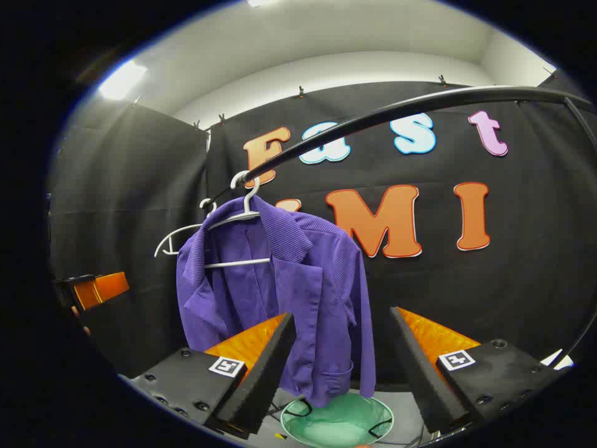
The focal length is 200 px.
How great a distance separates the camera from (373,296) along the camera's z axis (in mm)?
683

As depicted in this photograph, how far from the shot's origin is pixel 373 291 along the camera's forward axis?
0.684m

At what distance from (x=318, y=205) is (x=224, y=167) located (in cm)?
52.4

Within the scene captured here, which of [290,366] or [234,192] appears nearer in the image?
[290,366]

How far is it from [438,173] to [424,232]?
275mm

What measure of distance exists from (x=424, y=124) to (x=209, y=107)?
1270 mm

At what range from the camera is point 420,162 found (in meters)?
0.644

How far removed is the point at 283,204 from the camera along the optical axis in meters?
0.816

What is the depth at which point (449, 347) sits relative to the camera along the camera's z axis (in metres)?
0.061

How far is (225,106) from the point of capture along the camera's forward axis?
0.984 metres

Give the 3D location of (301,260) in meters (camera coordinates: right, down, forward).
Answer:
(0.004, 0.072, 0.342)

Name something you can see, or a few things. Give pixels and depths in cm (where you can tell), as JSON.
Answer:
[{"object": "purple corduroy shirt", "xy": [285, 292], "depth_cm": 33.0}, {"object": "black rail", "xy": [409, 109], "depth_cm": 13.5}, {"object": "green laundry hamper", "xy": [337, 423]}, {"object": "white hanger", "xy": [243, 216]}]

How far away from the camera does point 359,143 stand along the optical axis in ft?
2.410

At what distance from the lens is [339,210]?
0.733 meters

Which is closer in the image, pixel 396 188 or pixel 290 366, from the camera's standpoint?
pixel 290 366

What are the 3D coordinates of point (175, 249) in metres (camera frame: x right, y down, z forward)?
(-0.677, 0.147, 0.921)

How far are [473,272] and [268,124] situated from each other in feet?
3.917

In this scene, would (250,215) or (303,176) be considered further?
(303,176)
